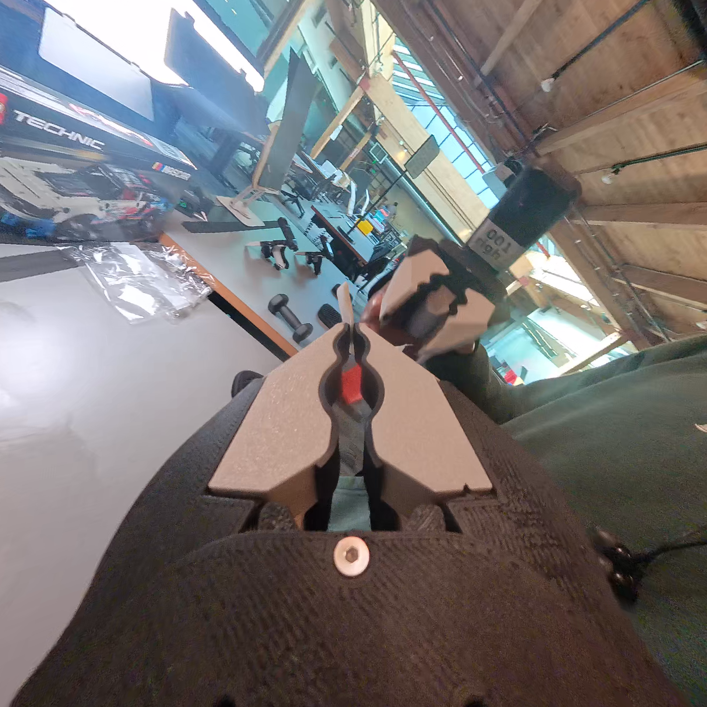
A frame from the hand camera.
[INFO] estimated 3D distance, the spot at pixel (601, 116) to the spot at pixel (48, 660): 177.2 inches.
[INFO] the spot at pixel (424, 32) vs the spot at pixel (677, 410) nearer camera: The spot at pixel (677, 410).
[INFO] the spot at pixel (48, 660)/the spot at pixel (476, 257) closer to camera: The spot at pixel (48, 660).
[INFO] direct distance the spot at pixel (424, 32)–the spot at pixel (476, 257): 226.3 inches.
[INFO] sensor-to-spot at pixel (675, 19) distance: 81.3 inches.
[INFO] nearest pick (the spot at pixel (601, 116), the spot at pixel (213, 704)): The spot at pixel (213, 704).
[INFO] 3D dist the spot at pixel (677, 410) to the spot at pixel (213, 704): 12.8 inches.
